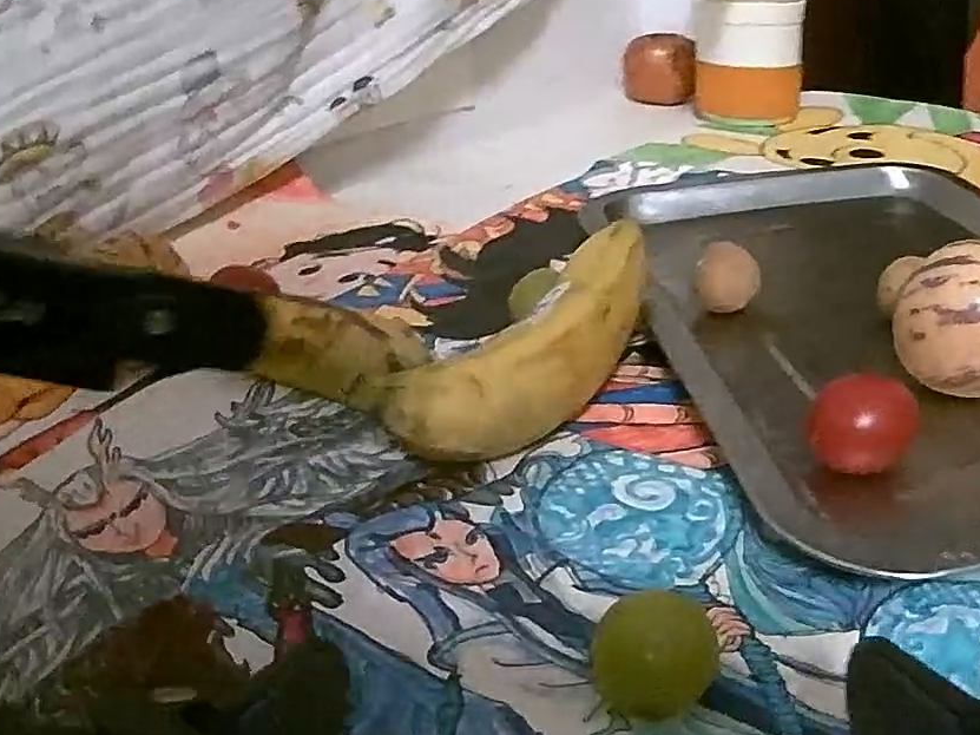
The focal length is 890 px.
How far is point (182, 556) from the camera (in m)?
0.218
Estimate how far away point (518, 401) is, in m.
0.241
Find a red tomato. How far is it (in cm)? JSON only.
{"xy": [867, 419], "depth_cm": 23.1}
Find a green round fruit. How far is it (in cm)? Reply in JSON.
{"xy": [657, 643], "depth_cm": 17.1}
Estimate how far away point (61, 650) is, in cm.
18.3
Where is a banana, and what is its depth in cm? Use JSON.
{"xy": [486, 404], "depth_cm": 23.7}
